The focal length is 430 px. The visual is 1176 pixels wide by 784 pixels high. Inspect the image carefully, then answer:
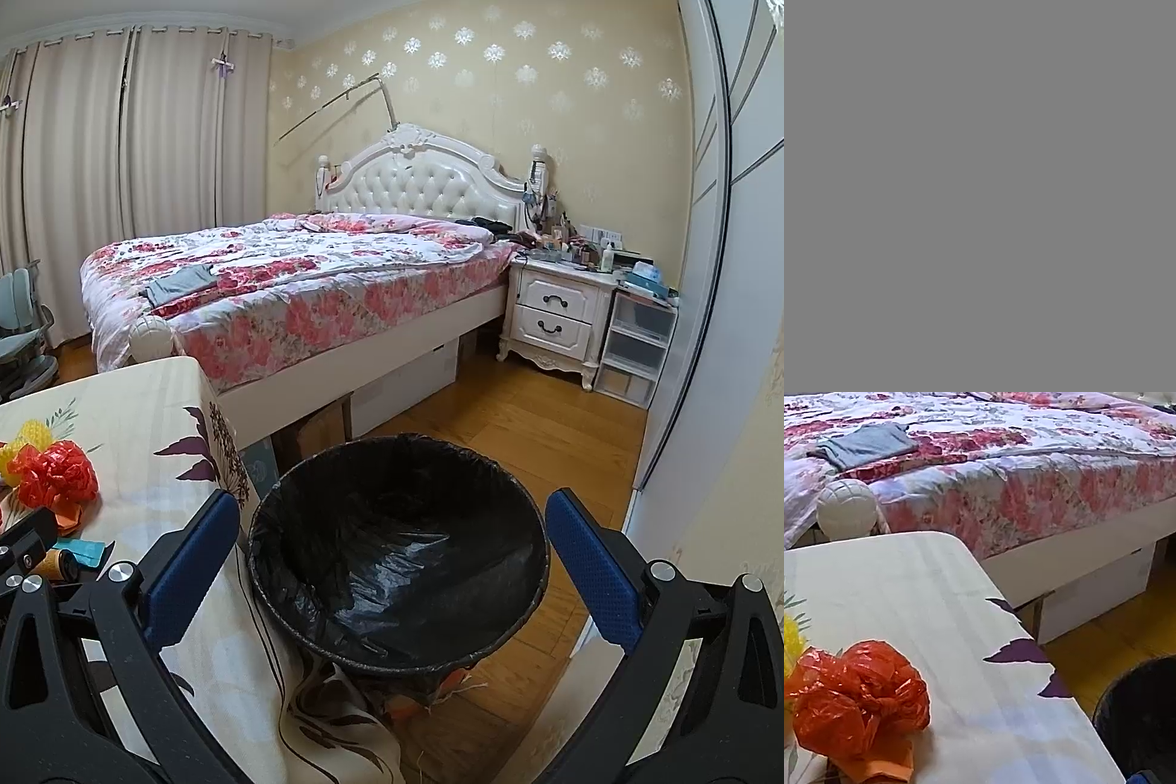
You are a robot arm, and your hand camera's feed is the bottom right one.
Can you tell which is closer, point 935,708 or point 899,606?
point 935,708

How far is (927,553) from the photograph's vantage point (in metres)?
0.422

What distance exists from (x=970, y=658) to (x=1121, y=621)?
1290mm

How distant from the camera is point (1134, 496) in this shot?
1.237m

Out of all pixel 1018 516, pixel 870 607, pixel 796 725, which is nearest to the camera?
pixel 796 725

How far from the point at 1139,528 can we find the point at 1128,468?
0.274 meters

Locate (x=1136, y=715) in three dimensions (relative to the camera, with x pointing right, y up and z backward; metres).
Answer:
(0.151, -0.116, -0.381)

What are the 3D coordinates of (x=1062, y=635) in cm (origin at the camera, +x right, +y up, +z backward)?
(26.6, -14.7, -137.2)

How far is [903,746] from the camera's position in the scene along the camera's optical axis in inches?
7.93

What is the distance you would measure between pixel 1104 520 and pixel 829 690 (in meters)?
1.101

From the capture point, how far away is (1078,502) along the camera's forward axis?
3.452 ft

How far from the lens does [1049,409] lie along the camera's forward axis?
1.634 meters

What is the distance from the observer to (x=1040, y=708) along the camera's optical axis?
251 mm

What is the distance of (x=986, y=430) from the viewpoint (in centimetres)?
98.2

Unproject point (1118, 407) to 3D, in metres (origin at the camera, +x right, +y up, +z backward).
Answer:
(0.591, 0.786, -1.669)

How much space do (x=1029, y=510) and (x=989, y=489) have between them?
140 mm

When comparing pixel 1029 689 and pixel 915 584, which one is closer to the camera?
pixel 1029 689

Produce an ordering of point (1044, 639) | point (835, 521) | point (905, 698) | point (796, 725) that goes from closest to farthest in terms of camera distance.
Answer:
point (796, 725)
point (905, 698)
point (835, 521)
point (1044, 639)

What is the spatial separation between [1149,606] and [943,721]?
1.489 meters

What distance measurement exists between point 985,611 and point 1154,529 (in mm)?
1285

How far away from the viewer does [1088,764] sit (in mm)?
217

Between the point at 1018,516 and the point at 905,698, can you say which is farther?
the point at 1018,516

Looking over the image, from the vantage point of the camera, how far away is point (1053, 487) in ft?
3.142
